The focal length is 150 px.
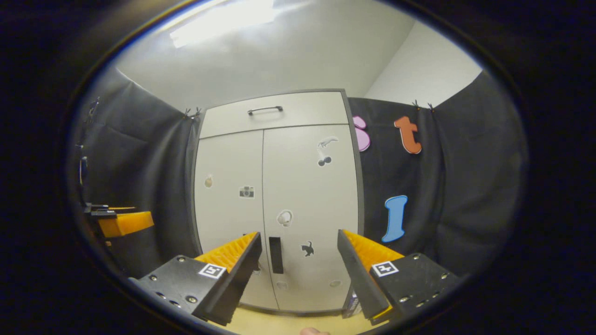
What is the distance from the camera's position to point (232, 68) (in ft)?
4.17

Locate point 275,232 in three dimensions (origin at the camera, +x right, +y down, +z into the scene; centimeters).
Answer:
(-6.0, 18.6, 36.2)

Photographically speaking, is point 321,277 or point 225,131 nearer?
point 321,277

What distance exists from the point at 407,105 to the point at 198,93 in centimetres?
250.8

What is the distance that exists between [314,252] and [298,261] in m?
0.06

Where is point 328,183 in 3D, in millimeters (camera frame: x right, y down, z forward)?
(76, 36, 369)

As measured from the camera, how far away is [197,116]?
0.73 metres

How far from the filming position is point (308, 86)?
1789mm

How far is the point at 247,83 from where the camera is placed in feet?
5.30

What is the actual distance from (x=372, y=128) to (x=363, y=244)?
756mm

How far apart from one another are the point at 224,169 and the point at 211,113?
267 mm

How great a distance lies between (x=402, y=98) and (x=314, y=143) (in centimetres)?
141.0

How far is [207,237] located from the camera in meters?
0.37

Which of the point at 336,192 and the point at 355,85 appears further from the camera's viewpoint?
the point at 355,85

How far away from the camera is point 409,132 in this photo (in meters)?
0.66

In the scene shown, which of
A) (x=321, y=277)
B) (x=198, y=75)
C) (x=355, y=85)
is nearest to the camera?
(x=321, y=277)

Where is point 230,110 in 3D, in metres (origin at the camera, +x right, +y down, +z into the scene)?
(-0.236, -0.239, 0.441)

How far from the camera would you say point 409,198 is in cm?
62.4

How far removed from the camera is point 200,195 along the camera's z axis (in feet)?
1.29

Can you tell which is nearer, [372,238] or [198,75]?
[372,238]

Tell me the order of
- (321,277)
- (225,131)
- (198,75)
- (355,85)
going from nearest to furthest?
(321,277)
(225,131)
(198,75)
(355,85)

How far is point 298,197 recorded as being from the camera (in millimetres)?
371

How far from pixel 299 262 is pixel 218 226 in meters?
0.27
